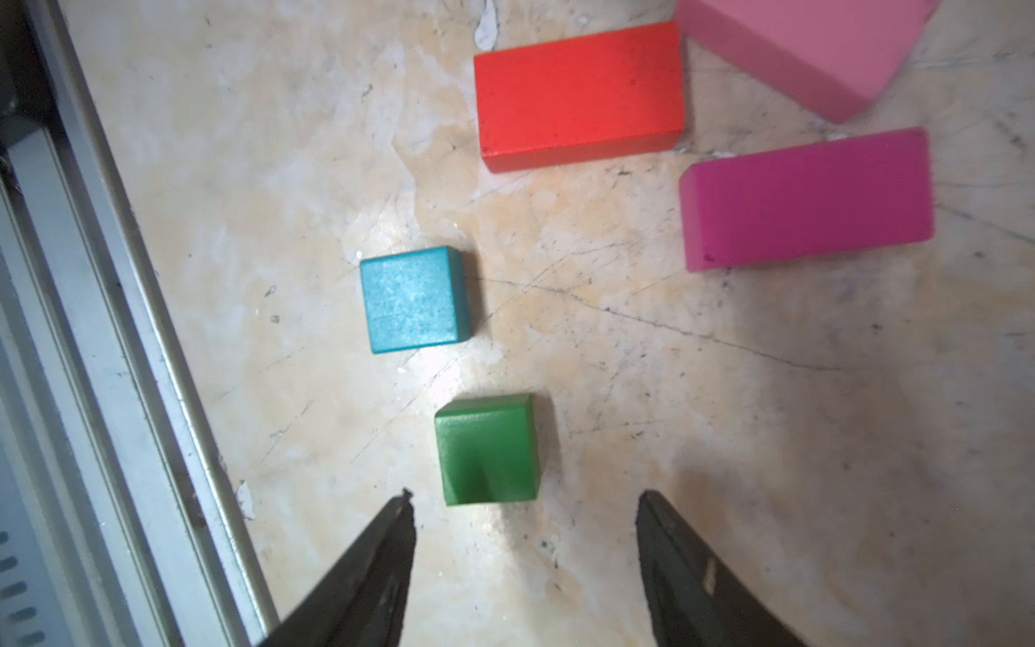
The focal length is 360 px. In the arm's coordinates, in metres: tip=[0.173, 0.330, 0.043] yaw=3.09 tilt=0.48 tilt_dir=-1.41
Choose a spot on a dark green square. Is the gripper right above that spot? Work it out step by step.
Dark green square: at (486, 448)
Spot straight below the gripper: (527, 492)
Gap right in the image ≈ -0.014 m
Gap up in the image ≈ 0.012 m
Image right, in the arm's axes = (cos(yaw), sin(yaw)) = (cos(3.09), sin(3.09)) = (-0.999, 0.052)
Image up, in the arm's axes = (-sin(yaw), cos(yaw)) = (-0.052, -0.999)
Move = gap right × image right + gap up × image up = -0.014 × (-0.999, 0.052) + 0.012 × (-0.052, -0.999) = (0.013, -0.013) m
Goal = tip + move = (0.173, 0.330) + (0.013, -0.013) = (0.186, 0.317) m
Length of the move = √(0.013² + (-0.013)²) = 0.018 m
Lined up (within 0.02 m)? 0.018 < 0.02, so yes
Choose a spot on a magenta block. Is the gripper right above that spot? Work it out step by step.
Magenta block: at (806, 200)
Spot straight below the gripper: (527, 492)
Gap right in the image ≈ 0.079 m
Gap up in the image ≈ 0.082 m
Image right, in the arm's axes = (cos(yaw), sin(yaw)) = (cos(3.09), sin(3.09)) = (-0.999, 0.052)
Image up, in the arm's axes = (-sin(yaw), cos(yaw)) = (-0.052, -0.999)
Move = gap right × image right + gap up × image up = 0.079 × (-0.999, 0.052) + 0.082 × (-0.052, -0.999) = (-0.083, -0.078) m
Goal = tip + move = (0.173, 0.330) + (-0.083, -0.078) = (0.090, 0.252) m
Length of the move = √((-0.083)² + (-0.078)²) = 0.114 m
Lined up (within 0.02 m)? 0.114 ≥ 0.02, so no
